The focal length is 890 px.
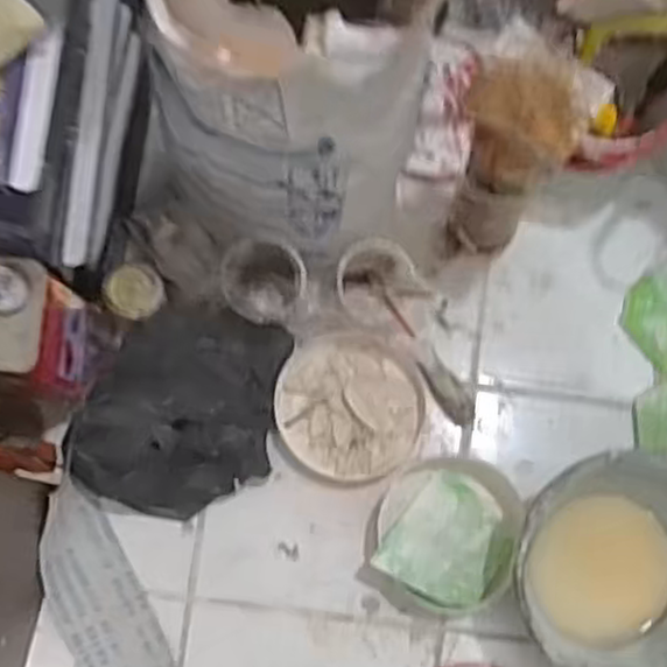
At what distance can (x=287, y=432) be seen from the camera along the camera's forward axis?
1.070 meters

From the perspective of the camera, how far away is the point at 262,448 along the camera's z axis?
1.063 meters

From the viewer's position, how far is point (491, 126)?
0.832m

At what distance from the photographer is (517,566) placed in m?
0.887

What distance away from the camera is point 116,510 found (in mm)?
1073

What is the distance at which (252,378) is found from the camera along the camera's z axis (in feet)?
3.519

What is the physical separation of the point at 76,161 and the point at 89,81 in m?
0.081

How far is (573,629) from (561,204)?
555 millimetres

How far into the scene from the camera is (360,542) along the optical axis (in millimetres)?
1049

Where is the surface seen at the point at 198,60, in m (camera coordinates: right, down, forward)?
(-0.091, -0.187, 0.692)

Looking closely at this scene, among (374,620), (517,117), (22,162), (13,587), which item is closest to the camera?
(22,162)

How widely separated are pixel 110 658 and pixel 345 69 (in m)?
0.707

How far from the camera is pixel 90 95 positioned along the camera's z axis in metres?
0.943

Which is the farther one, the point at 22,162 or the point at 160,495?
the point at 160,495

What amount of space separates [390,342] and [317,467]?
17.2cm

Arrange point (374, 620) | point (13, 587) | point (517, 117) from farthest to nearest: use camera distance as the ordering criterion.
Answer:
point (374, 620), point (13, 587), point (517, 117)

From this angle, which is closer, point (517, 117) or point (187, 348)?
point (517, 117)

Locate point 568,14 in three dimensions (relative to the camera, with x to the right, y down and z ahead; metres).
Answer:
(0.258, -0.337, 1.017)

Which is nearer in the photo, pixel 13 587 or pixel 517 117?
pixel 517 117

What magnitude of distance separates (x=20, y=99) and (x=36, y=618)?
0.607m

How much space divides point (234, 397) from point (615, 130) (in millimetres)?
537

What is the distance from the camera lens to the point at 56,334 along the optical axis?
906mm

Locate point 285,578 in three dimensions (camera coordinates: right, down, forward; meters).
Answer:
(-0.059, 0.296, 1.047)
